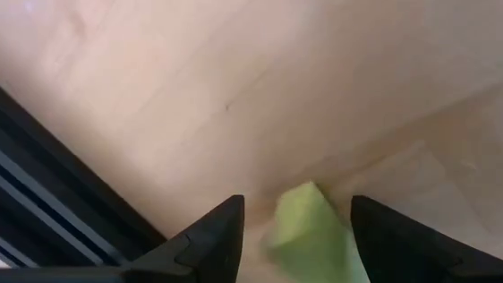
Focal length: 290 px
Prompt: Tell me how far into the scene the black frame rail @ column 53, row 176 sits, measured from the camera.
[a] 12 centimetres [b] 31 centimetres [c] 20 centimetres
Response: a

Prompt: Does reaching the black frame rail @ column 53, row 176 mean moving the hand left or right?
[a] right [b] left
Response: b

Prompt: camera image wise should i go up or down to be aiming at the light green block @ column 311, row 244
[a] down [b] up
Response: a

